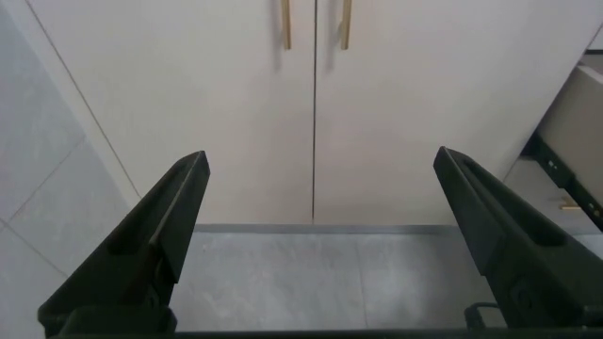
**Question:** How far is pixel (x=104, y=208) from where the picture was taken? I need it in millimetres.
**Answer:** It's about 650 mm away.

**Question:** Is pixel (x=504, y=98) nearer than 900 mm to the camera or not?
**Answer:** yes

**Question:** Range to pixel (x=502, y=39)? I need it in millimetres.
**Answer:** 453 mm from the camera.

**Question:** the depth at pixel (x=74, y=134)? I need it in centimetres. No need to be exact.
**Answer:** I'd estimate 57 cm.

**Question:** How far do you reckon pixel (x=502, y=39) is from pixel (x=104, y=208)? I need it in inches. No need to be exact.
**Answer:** Approximately 32 in.

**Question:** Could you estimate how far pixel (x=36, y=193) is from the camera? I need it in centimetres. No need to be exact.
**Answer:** 49 cm from the camera.

